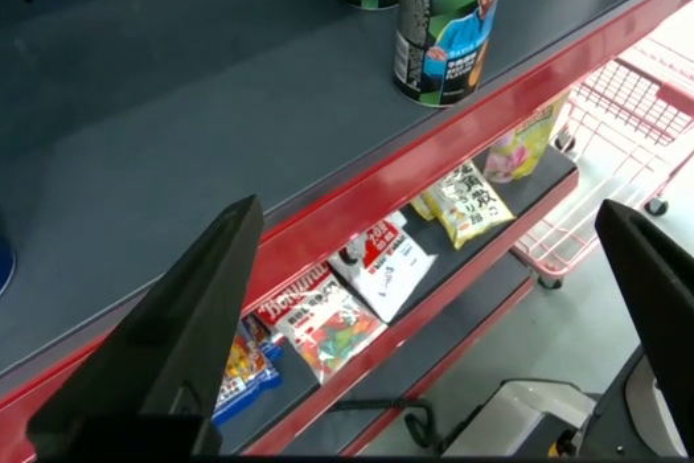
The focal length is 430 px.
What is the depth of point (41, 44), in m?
0.337
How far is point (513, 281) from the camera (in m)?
1.181
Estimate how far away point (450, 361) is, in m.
1.090
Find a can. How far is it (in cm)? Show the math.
Pixel: (446, 13)
Edge pixels: (395, 40), (486, 49)
Span in pixels = sqrt((486 - 395)^2 + (49 - 40)^2) = 91 px
Physical span ≈ 6.3 cm
Distance = focal length * physical span / span in pixels = 430 * 6.3 / 91 = 29.8 cm
